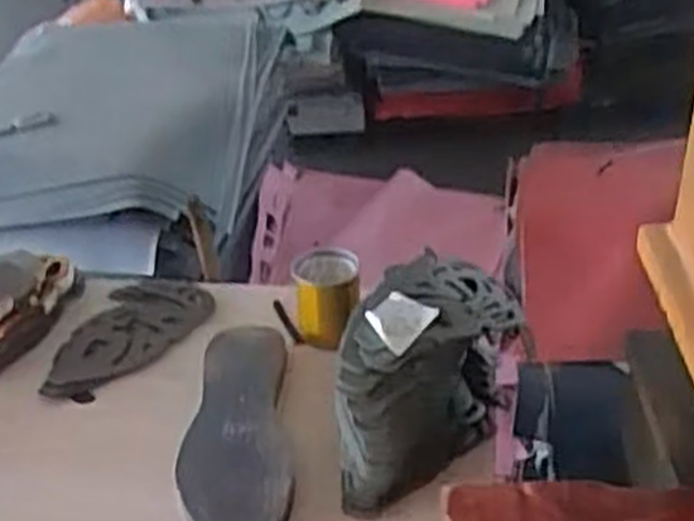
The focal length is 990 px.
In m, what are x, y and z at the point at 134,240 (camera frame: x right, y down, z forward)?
(-0.390, -0.037, 1.799)

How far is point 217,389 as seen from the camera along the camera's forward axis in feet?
3.302

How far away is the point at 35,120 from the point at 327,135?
1.101 metres

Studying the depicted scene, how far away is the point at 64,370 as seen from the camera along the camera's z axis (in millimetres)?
1107

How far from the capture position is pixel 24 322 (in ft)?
3.744

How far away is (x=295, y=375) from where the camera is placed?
1.126m

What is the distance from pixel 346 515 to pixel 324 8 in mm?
2144

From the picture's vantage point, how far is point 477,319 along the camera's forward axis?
0.886m

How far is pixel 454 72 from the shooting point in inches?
109.24

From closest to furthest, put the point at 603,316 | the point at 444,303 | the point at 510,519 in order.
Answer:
the point at 510,519
the point at 444,303
the point at 603,316

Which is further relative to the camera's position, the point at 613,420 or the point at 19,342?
the point at 613,420

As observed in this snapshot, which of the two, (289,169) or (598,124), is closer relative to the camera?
(289,169)

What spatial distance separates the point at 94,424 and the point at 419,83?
198.7 cm

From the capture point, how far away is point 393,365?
0.835 meters

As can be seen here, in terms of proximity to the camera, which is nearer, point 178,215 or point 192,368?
point 192,368

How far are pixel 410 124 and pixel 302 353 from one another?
192.4cm

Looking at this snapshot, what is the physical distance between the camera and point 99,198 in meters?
1.790

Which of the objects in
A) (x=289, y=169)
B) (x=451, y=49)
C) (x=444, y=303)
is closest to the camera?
(x=444, y=303)

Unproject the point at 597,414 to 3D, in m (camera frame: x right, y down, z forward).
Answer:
(0.399, 0.245, 1.570)

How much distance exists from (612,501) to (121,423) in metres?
0.523

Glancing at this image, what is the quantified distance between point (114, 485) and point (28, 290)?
31.8 cm

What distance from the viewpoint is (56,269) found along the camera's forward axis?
3.888 ft

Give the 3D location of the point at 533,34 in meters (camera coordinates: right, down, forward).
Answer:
(0.487, -0.591, 2.617)
